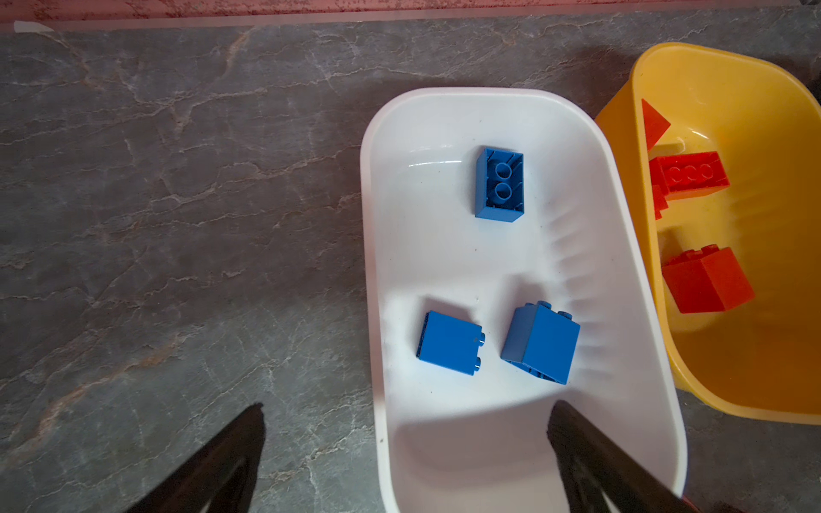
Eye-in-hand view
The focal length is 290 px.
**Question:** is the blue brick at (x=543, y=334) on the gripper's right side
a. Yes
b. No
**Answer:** a

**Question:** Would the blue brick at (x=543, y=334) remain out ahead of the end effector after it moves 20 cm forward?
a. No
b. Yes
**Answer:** a

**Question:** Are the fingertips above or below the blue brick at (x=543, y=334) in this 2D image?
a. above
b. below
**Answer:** b

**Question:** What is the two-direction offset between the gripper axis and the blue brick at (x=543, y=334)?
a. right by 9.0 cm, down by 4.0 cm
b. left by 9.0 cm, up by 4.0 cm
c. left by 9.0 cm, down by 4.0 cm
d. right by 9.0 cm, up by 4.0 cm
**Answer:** a

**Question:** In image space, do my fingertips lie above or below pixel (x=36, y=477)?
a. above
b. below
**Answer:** a

